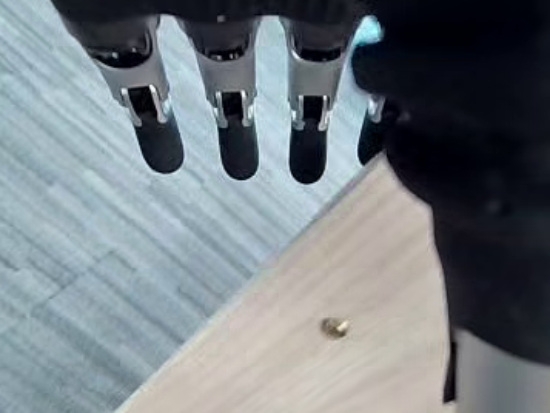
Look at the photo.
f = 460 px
### Which is nearer in depth, pixel (94, 182) or pixel (415, 322)?
A: pixel (94, 182)
B: pixel (415, 322)
B

### Now determine: pixel (308, 30) or pixel (156, 279), which is farther from the camera?
A: pixel (308, 30)
B: pixel (156, 279)
B

### Let me check the distance from pixel (308, 30) to pixel (241, 336).
A: 5.4 inches
B: 3.8 inches
C: 7.7 inches
A

### Checking: how far is pixel (94, 182) from pixel (415, 322)?
A: 40.2 inches
B: 21.9 inches
A

### Depth to pixel (359, 270), please.
A: 7.0 inches
B: 27.8 inches
C: 14.0 inches
A

